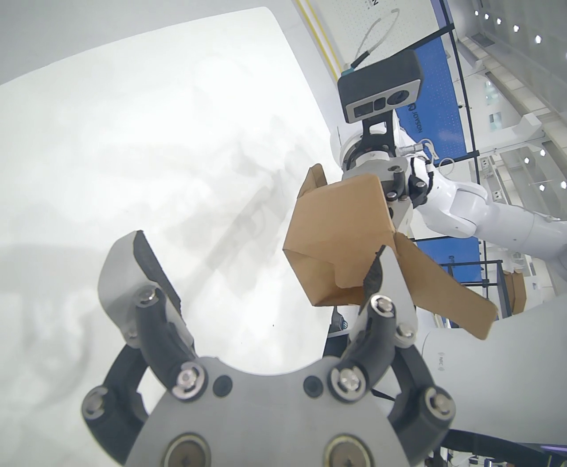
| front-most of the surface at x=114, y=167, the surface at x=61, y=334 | the surface at x=61, y=334 |
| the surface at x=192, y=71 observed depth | 0.29 meters |
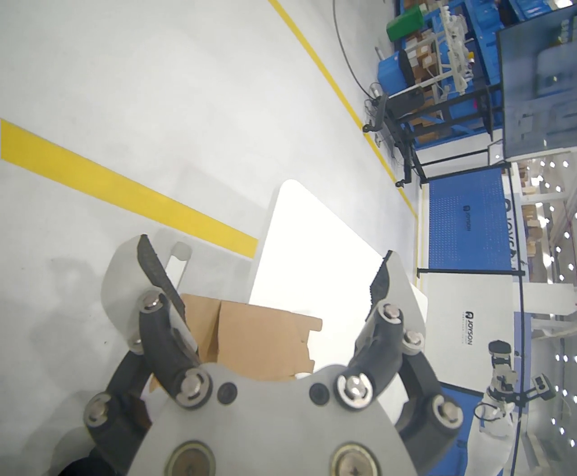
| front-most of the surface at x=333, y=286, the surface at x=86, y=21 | the surface at x=333, y=286 |
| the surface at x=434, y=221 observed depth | 3.24 meters |
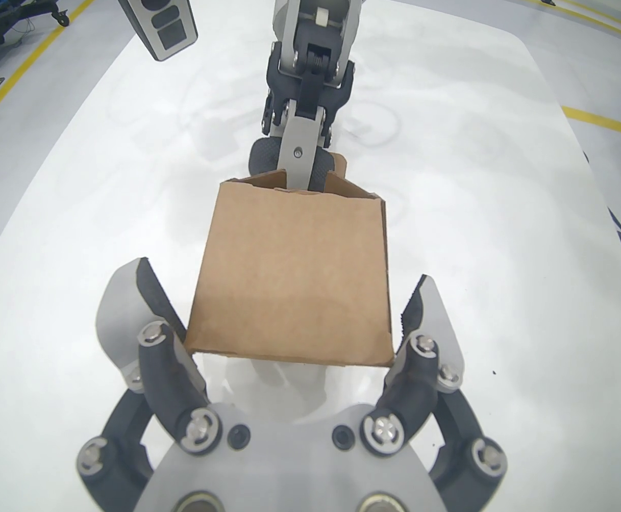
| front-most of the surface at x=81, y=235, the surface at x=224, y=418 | the surface at x=224, y=418 |
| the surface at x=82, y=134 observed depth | 0.22 meters |
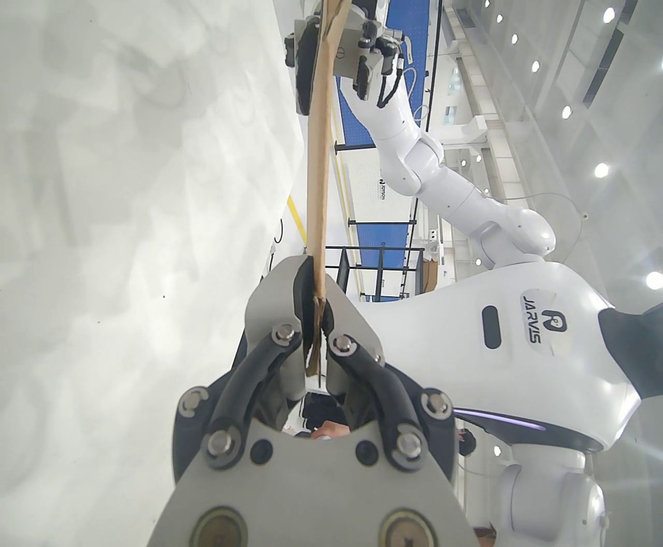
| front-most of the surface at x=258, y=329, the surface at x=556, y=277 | the surface at x=258, y=329 |
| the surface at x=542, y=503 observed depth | 0.29 meters |
